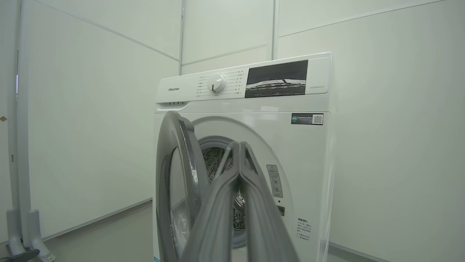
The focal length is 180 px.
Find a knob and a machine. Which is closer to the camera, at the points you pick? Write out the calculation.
Knob: pixel (217, 80), depth: about 38.2 cm
Machine: pixel (260, 104), depth: about 33.9 cm
Depths: 33.9 < 38.2
Closer to the camera: machine
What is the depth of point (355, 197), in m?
0.69
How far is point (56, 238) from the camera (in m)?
0.88
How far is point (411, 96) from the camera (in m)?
0.46
